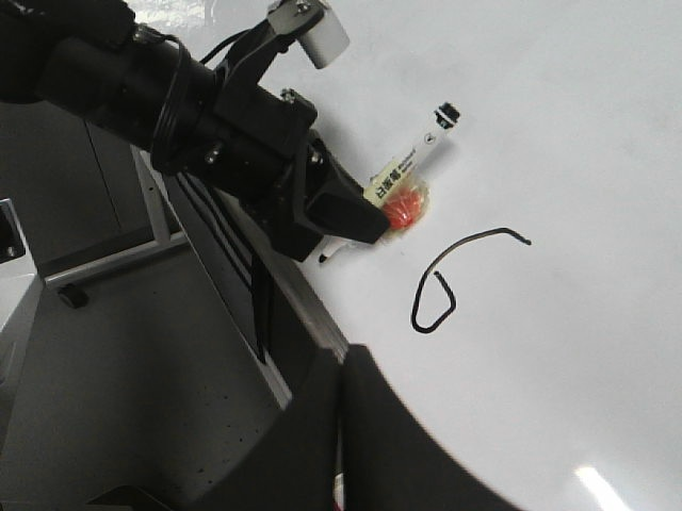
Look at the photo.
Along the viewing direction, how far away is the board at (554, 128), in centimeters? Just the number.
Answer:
31.4
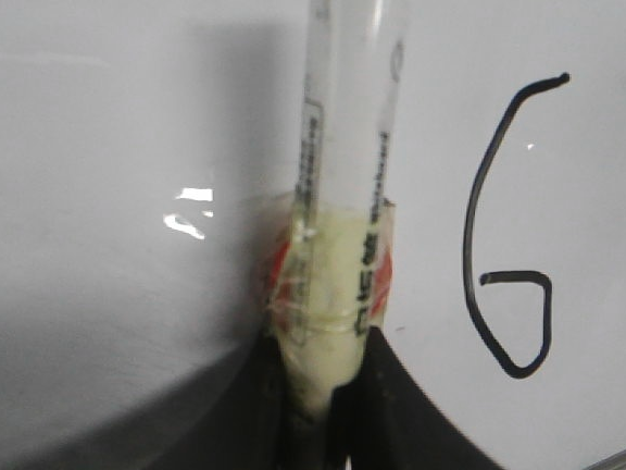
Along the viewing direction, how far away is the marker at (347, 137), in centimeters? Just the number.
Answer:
7.7
